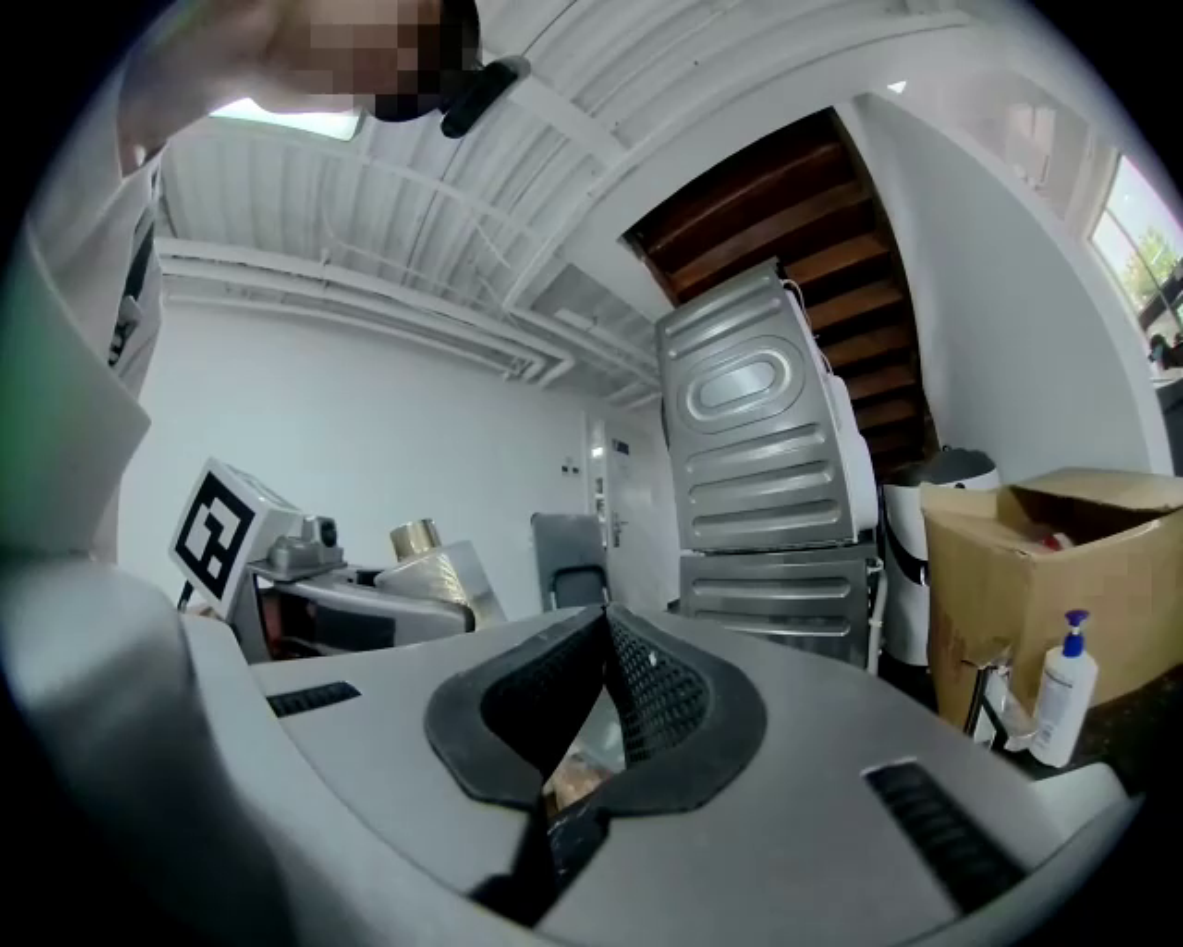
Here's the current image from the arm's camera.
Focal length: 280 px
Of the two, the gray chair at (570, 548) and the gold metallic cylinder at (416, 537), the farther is the gray chair.
